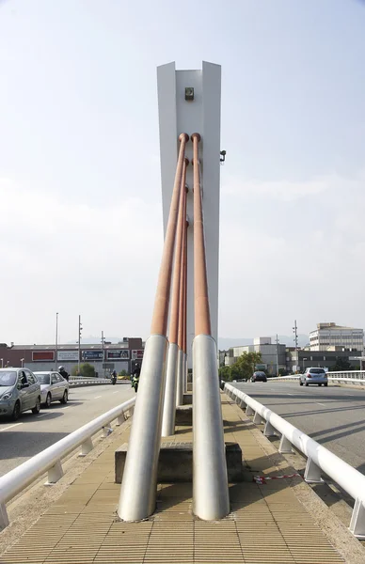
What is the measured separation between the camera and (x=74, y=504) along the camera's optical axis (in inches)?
232

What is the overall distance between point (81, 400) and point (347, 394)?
13164 millimetres

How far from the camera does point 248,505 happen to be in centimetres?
571

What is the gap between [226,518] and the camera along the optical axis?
5305 mm

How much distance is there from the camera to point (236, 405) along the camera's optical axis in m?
18.4

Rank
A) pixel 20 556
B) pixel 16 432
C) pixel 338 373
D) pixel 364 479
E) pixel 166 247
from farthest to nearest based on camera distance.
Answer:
pixel 338 373
pixel 16 432
pixel 166 247
pixel 364 479
pixel 20 556

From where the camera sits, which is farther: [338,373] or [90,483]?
[338,373]

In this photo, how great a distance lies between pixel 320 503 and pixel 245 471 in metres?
1.78

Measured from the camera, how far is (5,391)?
15.8 metres

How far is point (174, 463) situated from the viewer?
683 centimetres

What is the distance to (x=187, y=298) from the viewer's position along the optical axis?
27750 millimetres

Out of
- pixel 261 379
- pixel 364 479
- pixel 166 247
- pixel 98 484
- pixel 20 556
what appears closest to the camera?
pixel 20 556

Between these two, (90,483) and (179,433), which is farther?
(179,433)

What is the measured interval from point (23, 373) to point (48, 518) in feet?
41.3

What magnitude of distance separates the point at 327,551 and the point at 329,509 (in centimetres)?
156

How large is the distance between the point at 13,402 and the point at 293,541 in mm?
12601

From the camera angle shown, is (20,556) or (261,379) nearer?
(20,556)

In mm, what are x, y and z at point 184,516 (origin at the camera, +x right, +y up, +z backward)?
(23, -2312, -5391)

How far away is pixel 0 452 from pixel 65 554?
6.83 m

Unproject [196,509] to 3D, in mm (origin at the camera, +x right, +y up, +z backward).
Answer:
(136, -2257, -5438)

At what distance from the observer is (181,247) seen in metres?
14.5

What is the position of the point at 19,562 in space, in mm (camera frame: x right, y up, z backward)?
(-1272, -2189, -4266)

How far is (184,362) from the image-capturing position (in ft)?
62.7
